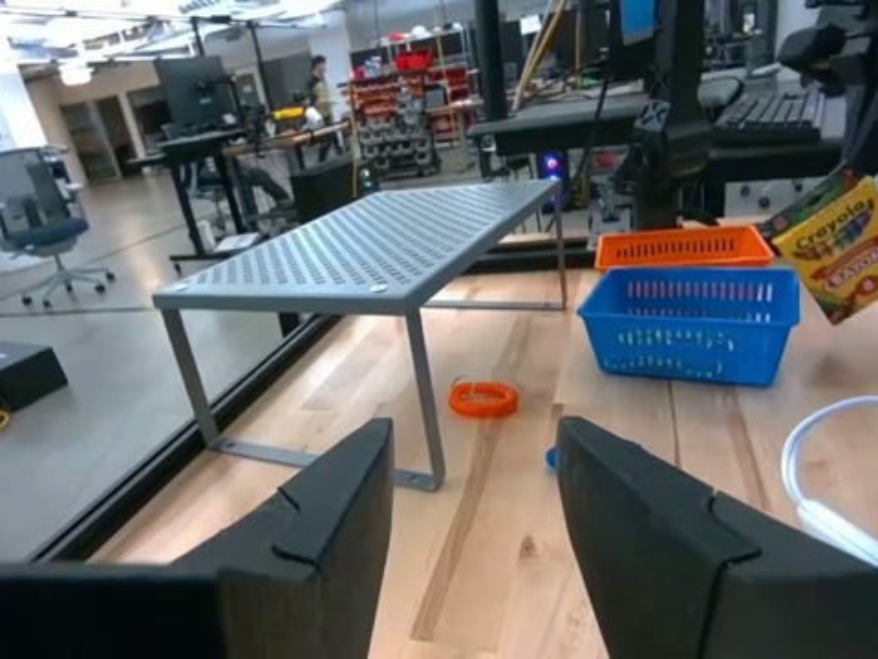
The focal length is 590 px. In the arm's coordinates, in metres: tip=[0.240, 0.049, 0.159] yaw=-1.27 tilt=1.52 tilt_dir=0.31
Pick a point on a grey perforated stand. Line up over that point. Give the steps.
Grey perforated stand: pixel (364, 264)
Going straight down, the gripper lands: below the picture
Offset right in the picture ≈ -0.062 m
Offset up in the picture ≈ 0.303 m
Picture right, in the arm's axes = (cos(yaw), sin(yaw)) = (cos(-1.27), sin(-1.27)) = (0.296, -0.955)
Picture up, in the arm's axes = (-sin(yaw), cos(yaw)) = (0.955, 0.296)
Move = offset right × picture right + offset up × picture up = -0.062 × (0.296, -0.955) + 0.303 × (0.955, 0.296) = (0.271, 0.149) m
Goal = tip + move = (0.240, 0.049) + (0.271, 0.149) = (0.511, 0.198) m
Distance to move = √(0.271² + 0.149²) = 0.309 m
Lined up before the move (within 0.02 m)? 0.309 ≥ 0.02, so no
